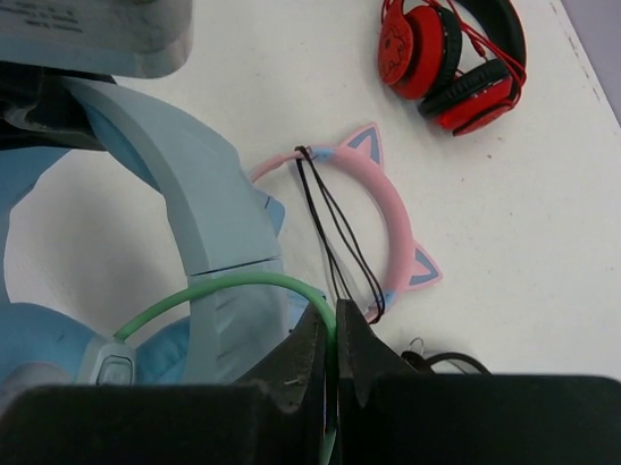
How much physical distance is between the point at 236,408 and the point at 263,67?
440 mm

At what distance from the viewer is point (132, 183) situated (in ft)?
1.307

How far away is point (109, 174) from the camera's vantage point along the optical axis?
1.292 feet

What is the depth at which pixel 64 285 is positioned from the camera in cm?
37.8

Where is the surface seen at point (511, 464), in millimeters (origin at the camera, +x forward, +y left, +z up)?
(29, -14, -16)

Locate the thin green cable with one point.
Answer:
(221, 287)

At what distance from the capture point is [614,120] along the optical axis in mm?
554

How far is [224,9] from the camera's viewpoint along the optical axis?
0.432 m

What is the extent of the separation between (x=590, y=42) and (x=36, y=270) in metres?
0.659

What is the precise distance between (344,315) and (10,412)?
9.6 centimetres

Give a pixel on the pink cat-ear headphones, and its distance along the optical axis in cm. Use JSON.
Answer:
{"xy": [387, 205], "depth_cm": 44.2}

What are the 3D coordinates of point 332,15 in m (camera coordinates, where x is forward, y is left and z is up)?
(0.461, -0.023, 0.225)

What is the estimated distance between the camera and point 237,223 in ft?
0.471

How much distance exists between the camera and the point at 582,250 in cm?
52.3

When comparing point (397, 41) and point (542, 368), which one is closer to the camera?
point (397, 41)

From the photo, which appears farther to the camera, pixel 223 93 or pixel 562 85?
pixel 562 85

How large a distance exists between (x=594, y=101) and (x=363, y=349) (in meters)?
0.602

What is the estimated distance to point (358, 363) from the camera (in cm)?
8.9

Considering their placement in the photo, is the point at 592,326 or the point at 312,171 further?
the point at 592,326
